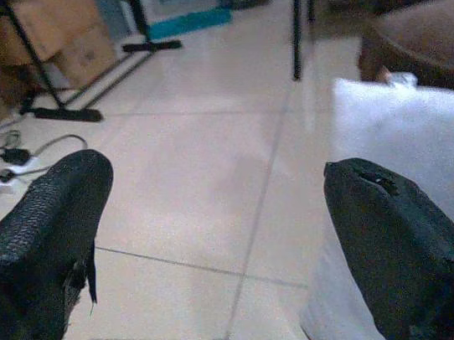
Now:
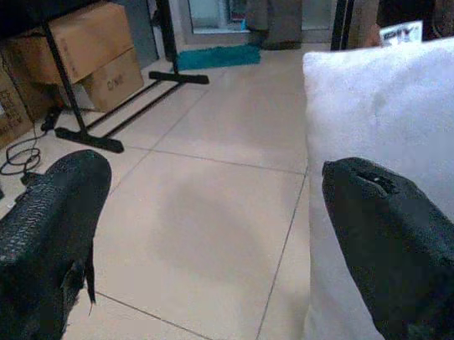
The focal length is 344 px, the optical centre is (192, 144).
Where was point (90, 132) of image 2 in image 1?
[68, 108]
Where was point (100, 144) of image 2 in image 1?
[80, 116]
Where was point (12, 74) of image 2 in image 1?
out of view
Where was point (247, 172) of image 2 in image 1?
[227, 118]
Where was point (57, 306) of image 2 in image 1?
on the gripper
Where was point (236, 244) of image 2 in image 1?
[222, 183]
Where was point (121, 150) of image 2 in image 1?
[101, 119]
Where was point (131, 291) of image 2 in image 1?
[122, 240]
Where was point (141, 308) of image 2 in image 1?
[134, 253]
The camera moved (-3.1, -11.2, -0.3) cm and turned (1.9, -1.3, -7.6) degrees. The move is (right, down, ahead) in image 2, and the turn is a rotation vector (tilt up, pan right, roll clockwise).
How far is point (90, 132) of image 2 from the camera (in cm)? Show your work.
Same point in image 1: (68, 108)
Lens distortion: small
Without the rotation = (68, 108) rotated by (-1.9, 1.3, 7.6) degrees = (82, 104)
Parallax in y = 104 − 132 = -28 px
Pixels from centre = 104 − 144 = -40 px
Depth = (focal length × move down − pixels from centre × move ahead) / parallax = (344 × (-11.2) − (-40) × (-0.3)) / (-28) = (-3852.8 − 12) / (-28) = -3864.8 / (-28) = 138.0 cm
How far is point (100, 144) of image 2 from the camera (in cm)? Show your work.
Same point in image 1: (80, 116)
Lens distortion: small
Without the rotation = (80, 116) rotated by (-1.9, 1.3, 7.6) degrees = (93, 114)
Parallax in y = 114 − 144 = -30 px
Pixels from centre = 114 − 144 = -30 px
Depth = (focal length × move down − pixels from centre × move ahead) / parallax = (344 × (-11.2) − (-30) × (-0.3)) / (-30) = (-3852.8 − 9) / (-30) = -3861.8 / (-30) = 128.7 cm
